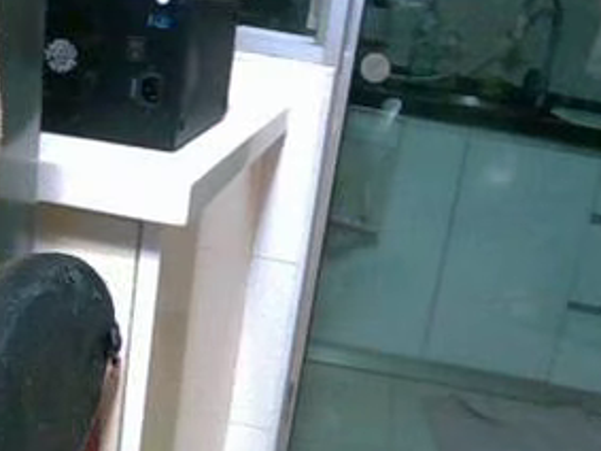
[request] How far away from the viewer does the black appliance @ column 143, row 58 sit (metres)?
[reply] 0.751 m, roughly.
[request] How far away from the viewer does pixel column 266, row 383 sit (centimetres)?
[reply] 124.9 cm from the camera.
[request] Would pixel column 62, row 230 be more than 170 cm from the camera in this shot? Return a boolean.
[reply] False
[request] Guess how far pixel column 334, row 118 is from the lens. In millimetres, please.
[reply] The depth is 1176 mm.
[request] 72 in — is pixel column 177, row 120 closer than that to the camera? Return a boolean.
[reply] True
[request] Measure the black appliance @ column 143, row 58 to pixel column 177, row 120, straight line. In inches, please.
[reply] My estimate is 2.4 in.
